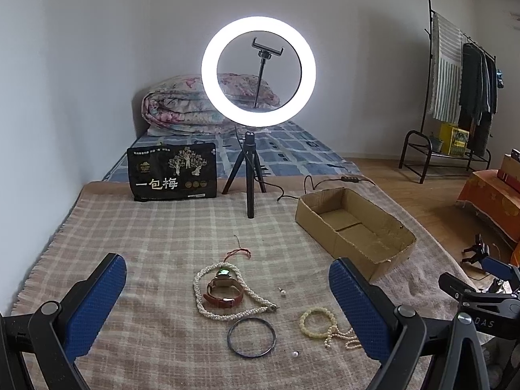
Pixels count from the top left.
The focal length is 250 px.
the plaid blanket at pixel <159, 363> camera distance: 26.1 cm.
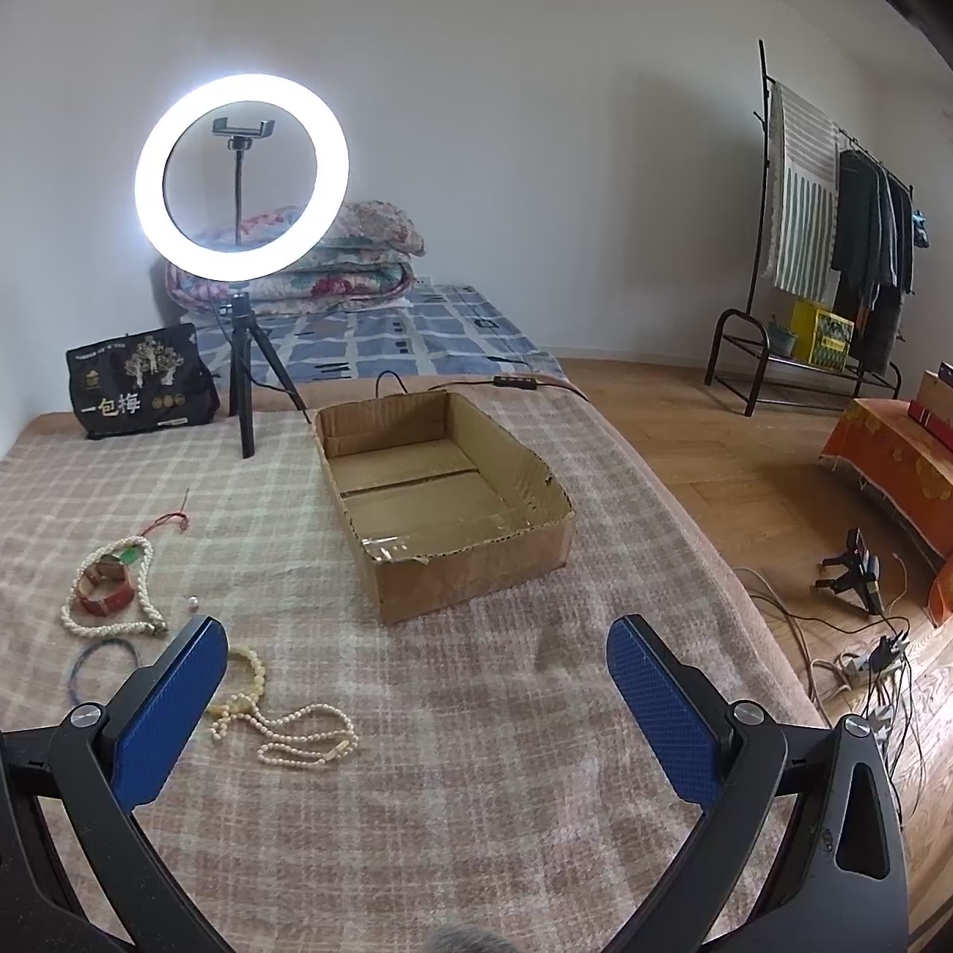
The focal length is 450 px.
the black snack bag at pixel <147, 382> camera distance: 55.6 cm.
